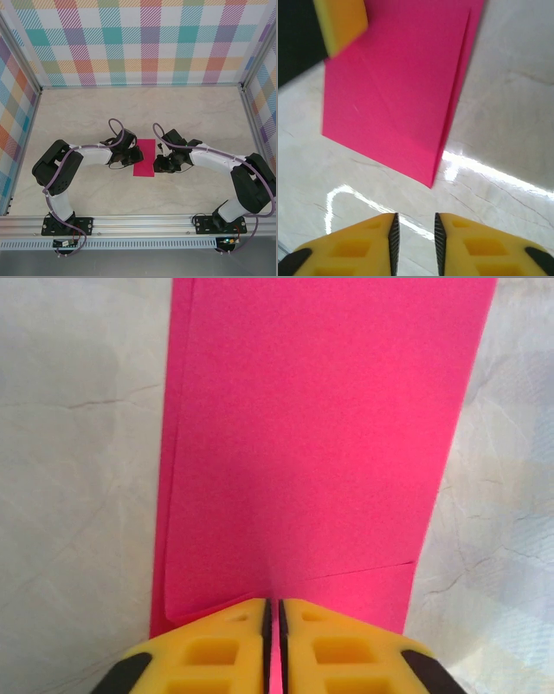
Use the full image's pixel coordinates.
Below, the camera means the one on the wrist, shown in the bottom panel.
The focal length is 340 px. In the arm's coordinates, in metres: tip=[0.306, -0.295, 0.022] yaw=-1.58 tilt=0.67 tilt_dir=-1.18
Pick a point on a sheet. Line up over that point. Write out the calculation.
Sheet: at (320, 434)
Going straight down, the gripper lands at: (268, 610)
Offset right in the image ≈ 0.016 m
Offset up in the image ≈ 0.048 m
Image right, in the arm's axes = (cos(yaw), sin(yaw)) = (cos(-1.58), sin(-1.58)) = (-0.009, -1.000)
Image up, in the arm's axes = (-sin(yaw), cos(yaw)) = (1.000, -0.009)
Move = offset right × image right + offset up × image up = 0.016 × (-0.009, -1.000) + 0.048 × (1.000, -0.009) = (0.048, -0.016) m
Goal = tip + move = (0.306, -0.295) + (0.048, -0.016) = (0.354, -0.311) m
Length of the move = √(0.048² + (-0.016)²) = 0.051 m
Lined up to begin with (within 0.02 m)? 0.051 ≥ 0.02, so no
